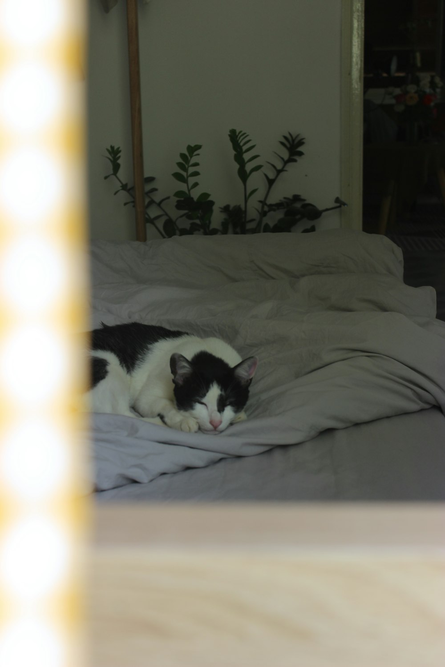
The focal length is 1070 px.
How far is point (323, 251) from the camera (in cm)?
198.7
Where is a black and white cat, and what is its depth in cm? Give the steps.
Position in the image: (154, 385)
Edge pixels: (91, 361), (247, 394)
Apparent span = √((247 − 91)² + (394 − 361)²) = 159 px
True span ≈ 22.0 cm
Distance from the camera = focal length × true span / apparent span = 1070 × 22.0 / 159 = 148.1 cm
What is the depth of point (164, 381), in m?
1.523
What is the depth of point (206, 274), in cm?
202.2
